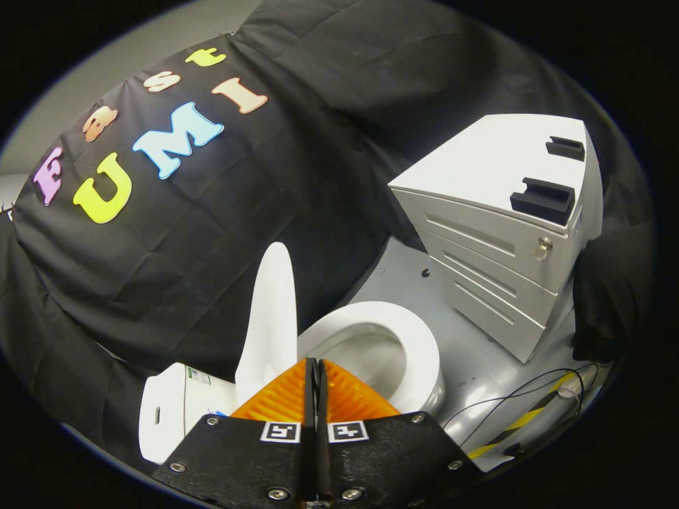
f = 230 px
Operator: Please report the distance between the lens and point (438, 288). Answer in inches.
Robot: 35.8
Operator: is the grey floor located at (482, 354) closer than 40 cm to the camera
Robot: no
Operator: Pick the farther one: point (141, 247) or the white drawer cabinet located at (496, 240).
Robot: point (141, 247)
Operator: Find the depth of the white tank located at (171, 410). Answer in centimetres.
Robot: 25.3
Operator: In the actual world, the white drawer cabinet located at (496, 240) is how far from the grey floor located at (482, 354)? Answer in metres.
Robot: 0.542
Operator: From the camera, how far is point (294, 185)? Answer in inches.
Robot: 40.0
